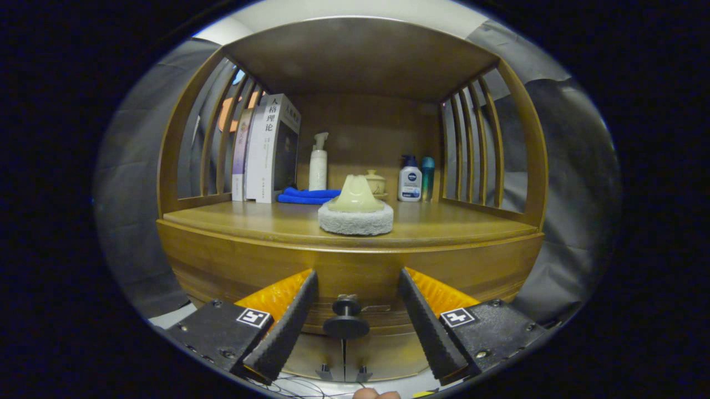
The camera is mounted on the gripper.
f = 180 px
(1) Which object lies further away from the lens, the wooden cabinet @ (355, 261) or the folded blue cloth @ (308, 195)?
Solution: The folded blue cloth
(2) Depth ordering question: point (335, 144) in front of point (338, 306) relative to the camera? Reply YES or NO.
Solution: NO
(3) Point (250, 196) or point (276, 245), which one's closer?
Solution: Point (276, 245)
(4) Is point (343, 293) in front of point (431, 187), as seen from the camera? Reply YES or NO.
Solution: YES
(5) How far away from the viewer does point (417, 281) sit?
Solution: 0.12 m
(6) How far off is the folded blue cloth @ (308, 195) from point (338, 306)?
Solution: 0.26 m
